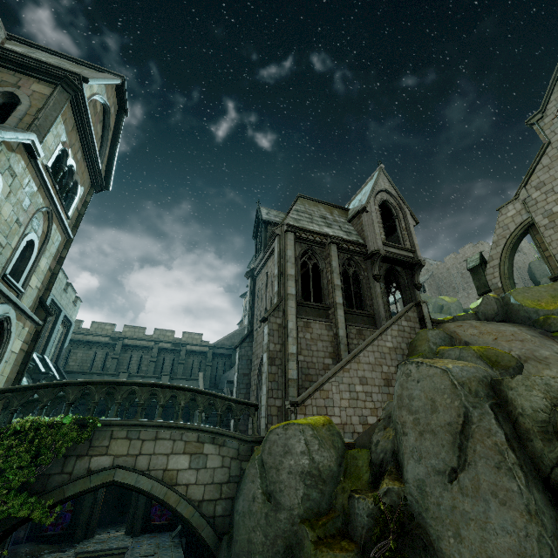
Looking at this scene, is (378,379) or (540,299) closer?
(378,379)

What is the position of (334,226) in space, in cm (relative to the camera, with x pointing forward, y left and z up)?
(2202, -437, 416)

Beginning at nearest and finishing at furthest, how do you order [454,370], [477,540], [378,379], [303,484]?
[477,540] → [454,370] → [303,484] → [378,379]

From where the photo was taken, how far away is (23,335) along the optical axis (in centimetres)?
1129

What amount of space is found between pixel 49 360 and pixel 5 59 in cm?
1795

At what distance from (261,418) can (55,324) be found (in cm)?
1732

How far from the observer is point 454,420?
630 centimetres

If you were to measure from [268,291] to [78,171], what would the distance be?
12.8 m

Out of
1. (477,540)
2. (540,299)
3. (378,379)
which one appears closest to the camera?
(477,540)

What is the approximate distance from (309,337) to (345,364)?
3.09 m

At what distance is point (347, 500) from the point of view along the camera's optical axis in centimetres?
718

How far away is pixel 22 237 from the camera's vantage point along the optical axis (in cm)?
1032

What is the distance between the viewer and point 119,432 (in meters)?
8.75

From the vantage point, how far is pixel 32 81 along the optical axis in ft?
36.1

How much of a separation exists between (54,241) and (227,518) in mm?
13419

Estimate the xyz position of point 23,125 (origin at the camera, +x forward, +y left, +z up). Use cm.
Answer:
(1005, 918, 551)

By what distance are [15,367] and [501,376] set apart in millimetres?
19313

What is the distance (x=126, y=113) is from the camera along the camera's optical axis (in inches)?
676

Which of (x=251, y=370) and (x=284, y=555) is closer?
(x=284, y=555)

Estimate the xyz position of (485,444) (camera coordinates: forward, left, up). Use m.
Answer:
(5.69, -4.21, -3.37)

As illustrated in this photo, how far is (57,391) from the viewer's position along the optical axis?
8.79m

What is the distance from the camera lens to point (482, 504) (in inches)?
210
